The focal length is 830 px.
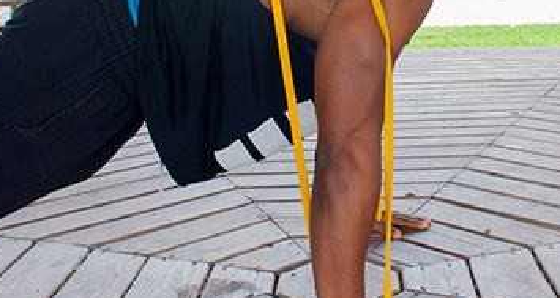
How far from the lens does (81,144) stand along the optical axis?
1386mm

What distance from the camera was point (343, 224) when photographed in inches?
49.6

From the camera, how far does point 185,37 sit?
4.48 feet

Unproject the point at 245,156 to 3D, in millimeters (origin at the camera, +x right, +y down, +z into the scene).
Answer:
(-59, 13, 1439)

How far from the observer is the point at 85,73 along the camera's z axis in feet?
4.44

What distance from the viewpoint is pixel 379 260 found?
6.12 feet

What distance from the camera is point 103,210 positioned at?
2.29 metres

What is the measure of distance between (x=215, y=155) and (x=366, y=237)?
0.32 m

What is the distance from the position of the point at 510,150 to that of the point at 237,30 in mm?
1581

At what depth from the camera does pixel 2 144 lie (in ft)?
4.35

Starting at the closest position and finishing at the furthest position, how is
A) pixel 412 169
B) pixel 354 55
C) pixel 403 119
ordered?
pixel 354 55
pixel 412 169
pixel 403 119

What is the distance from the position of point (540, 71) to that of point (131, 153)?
2.22 meters

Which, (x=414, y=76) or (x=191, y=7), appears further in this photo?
(x=414, y=76)

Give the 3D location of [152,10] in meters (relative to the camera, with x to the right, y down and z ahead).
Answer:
(-0.21, -0.23, 1.37)

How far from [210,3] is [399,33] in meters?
0.32

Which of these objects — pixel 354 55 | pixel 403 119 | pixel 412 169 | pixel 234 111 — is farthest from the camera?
pixel 403 119

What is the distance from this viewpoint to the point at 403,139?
2926mm

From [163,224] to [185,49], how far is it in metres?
0.86

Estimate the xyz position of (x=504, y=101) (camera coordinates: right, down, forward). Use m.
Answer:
(0.96, -0.20, 3.48)

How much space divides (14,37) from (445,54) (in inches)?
146

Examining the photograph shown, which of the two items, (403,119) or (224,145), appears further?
(403,119)

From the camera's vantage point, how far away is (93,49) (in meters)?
1.36

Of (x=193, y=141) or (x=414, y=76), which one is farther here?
(x=414, y=76)
